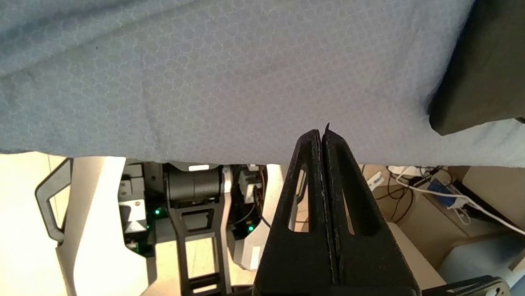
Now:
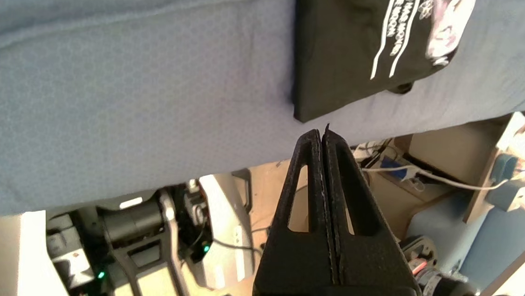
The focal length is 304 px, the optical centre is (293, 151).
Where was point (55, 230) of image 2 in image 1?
[127, 177]
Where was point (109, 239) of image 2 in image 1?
[169, 196]
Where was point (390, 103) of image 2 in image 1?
[504, 131]
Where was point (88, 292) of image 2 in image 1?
[138, 241]
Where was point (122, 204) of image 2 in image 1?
[190, 167]
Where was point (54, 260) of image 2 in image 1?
[120, 203]
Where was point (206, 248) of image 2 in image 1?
[250, 227]
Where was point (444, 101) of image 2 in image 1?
out of view
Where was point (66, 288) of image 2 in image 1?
[123, 231]
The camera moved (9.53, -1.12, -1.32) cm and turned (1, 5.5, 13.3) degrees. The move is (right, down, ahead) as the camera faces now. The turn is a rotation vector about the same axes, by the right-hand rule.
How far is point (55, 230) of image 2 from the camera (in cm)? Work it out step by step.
Match in image 1: (127, 177)
Lens distortion: small
With the camera's turn undone = (127, 177) rotated by (-1, -5.5, -13.3) degrees = (99, 227)
Shift in x = 99 - 55 = 44 px
Pixels from centre = 99 - 293 = -194 px
Depth = (focal length * move right - pixels from centre * move ahead) / shift = (304 * 9.53 - (-194) * (-1.32)) / 44 = (2897.12 - 256.08) / 44 = 2641.04 / 44 = 60.0 cm
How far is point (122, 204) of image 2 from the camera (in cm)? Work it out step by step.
Match in image 1: (190, 167)
Lens distortion: small
With the camera's turn undone = (190, 167) rotated by (-1, -5.5, -13.3) degrees = (164, 201)
Shift in x = 164 - 122 = 42 px
Pixels from centre = 164 - 293 = -129 px
Depth = (focal length * move right - pixels from centre * move ahead) / shift = (304 * 9.53 - (-129) * (-1.32)) / 42 = (2897.12 - 170.28) / 42 = 2726.84 / 42 = 64.9 cm
